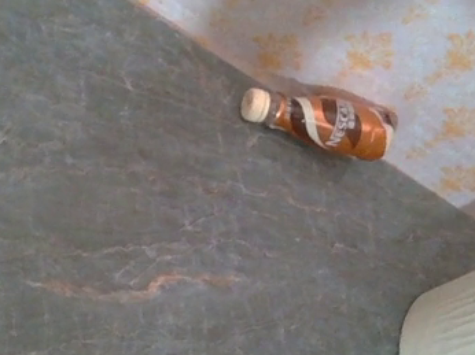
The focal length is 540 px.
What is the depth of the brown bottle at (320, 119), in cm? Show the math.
Real size ≈ 16.3 cm
Opposite edges: (243, 95), (390, 141)
Apparent size = √((390 − 243)² + (141 − 95)²) = 154 px
Distance from the camera = focal length × real size / apparent size = 540 × 16.3 / 154 = 57.2 cm
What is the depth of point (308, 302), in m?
0.504
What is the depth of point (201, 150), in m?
0.507
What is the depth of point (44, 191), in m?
0.409
